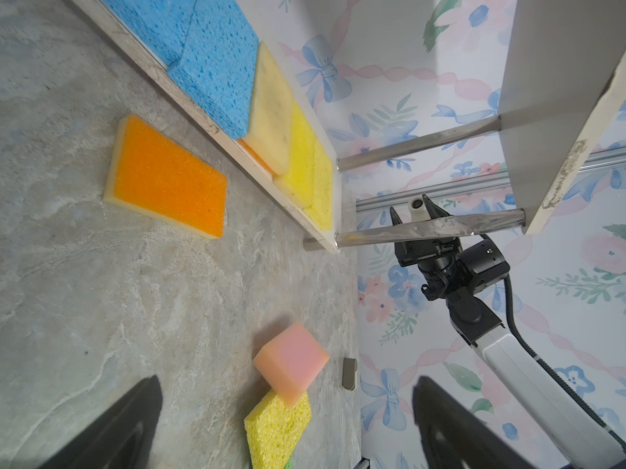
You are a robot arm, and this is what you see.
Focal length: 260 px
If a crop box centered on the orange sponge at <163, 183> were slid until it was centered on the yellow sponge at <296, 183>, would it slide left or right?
right
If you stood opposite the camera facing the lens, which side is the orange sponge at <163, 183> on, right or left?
right
